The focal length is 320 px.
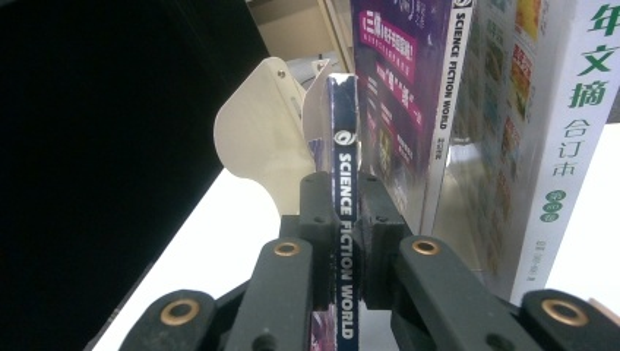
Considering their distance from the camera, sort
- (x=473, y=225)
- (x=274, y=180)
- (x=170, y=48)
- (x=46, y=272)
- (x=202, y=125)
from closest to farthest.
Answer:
1. (x=473, y=225)
2. (x=274, y=180)
3. (x=46, y=272)
4. (x=170, y=48)
5. (x=202, y=125)

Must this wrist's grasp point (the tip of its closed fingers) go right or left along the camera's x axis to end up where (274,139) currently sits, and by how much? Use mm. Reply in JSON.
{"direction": "left", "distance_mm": 51}

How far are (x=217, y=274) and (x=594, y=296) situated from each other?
360 mm

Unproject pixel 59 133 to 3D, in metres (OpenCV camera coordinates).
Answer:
(-0.796, -0.134, 1.003)

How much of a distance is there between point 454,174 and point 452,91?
252mm

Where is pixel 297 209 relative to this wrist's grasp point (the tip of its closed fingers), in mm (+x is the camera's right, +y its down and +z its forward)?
(-24, 37, 301)

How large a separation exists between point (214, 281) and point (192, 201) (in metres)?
1.160

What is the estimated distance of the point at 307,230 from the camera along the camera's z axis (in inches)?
3.21

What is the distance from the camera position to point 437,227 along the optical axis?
1.050 feet

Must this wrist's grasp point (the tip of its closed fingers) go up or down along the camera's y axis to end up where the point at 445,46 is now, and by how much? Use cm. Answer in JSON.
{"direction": "up", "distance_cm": 5.4}

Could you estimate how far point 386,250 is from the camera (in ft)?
0.270

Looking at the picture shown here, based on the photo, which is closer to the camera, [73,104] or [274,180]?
[274,180]

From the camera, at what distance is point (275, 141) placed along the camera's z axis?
383 millimetres

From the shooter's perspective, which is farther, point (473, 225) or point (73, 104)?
point (73, 104)

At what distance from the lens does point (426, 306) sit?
0.198 feet

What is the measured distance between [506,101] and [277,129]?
0.271 meters

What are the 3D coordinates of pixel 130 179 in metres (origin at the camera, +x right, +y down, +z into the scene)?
(-0.681, 0.012, 1.206)

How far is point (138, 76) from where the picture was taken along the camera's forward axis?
122.2 cm

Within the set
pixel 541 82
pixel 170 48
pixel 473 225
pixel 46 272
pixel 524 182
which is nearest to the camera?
pixel 541 82

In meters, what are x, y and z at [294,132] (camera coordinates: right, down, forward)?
(-0.020, -0.058, 0.423)

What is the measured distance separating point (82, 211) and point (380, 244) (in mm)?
1258

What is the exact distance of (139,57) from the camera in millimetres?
1223

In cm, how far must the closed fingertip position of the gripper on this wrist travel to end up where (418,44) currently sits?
8.4

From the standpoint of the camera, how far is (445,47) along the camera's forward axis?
11.4 cm

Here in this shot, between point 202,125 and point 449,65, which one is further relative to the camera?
point 202,125

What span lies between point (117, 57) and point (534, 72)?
53.51 inches

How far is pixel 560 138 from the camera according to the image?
0.109 meters
